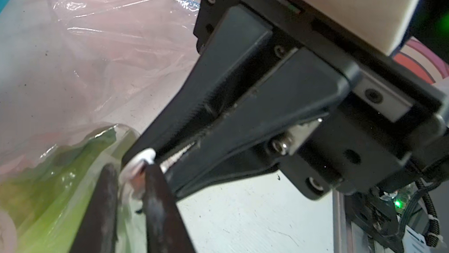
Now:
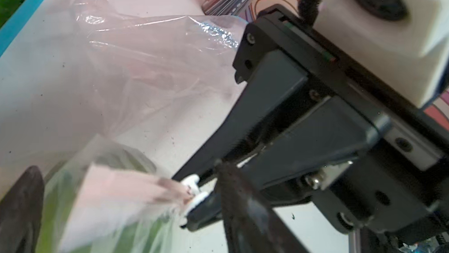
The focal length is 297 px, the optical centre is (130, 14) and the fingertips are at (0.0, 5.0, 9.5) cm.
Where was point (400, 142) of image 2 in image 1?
[370, 94]
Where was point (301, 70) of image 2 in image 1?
[265, 23]
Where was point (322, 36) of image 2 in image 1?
out of view
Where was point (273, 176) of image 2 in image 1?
[237, 142]
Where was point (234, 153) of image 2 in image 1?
[195, 122]
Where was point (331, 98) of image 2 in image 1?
[298, 50]
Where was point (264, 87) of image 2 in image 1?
[224, 47]
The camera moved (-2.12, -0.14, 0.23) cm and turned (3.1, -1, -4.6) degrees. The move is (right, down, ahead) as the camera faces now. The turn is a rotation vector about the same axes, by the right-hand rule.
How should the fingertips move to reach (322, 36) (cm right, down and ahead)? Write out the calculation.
Match in image 1: out of view, so can't triangulate
Depth by eye ≈ 15.6 cm
Right of the camera = (x - centre x) · depth / focal length = (322 - 130) · 15.6 / 297 = 10.1 cm
Down from the camera = (y - centre y) · depth / focal length = (36 - 14) · 15.6 / 297 = 1.2 cm
From the fingertips = (right, down, depth) - fingertips = (10.1, 1.2, 15.6) - (0.0, 5.0, 9.5) = (10.1, -3.8, 6.1) cm
Between the fingers? no
